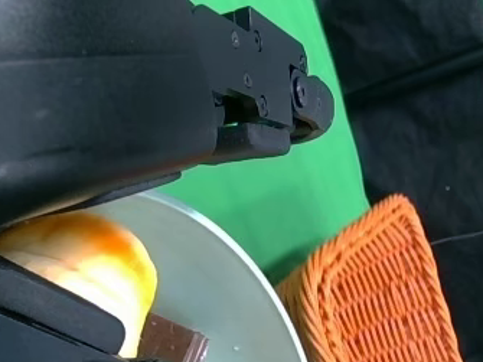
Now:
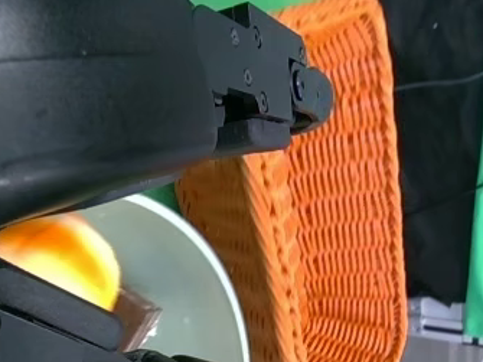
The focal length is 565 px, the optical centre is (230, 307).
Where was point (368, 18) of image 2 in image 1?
[403, 216]
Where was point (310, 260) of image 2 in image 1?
out of view
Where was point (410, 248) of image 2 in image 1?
out of view
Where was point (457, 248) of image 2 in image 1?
out of view
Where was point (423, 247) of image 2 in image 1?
out of view
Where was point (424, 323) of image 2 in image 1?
out of view
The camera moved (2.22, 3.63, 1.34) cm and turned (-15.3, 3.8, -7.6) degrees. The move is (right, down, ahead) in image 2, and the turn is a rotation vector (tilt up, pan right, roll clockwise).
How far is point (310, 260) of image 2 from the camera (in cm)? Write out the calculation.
Same point in image 1: out of view, so can't triangulate
Depth by eye ≈ 47.8 cm
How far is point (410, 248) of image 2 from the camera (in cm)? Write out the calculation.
Same point in image 1: out of view, so can't triangulate
Depth by eye ≈ 95.2 cm
